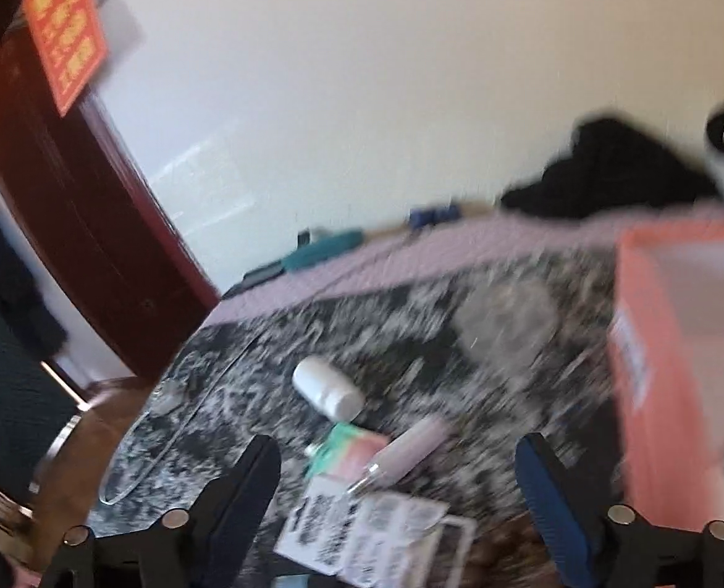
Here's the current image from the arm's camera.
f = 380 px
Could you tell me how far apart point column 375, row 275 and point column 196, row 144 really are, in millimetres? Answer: 524 millimetres
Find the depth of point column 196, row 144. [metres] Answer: 0.743 metres
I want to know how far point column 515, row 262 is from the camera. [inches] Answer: 18.0 inches
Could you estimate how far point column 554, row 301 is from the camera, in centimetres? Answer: 37.5 centimetres
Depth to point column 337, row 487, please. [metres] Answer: 0.298 metres
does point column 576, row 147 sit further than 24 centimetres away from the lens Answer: yes
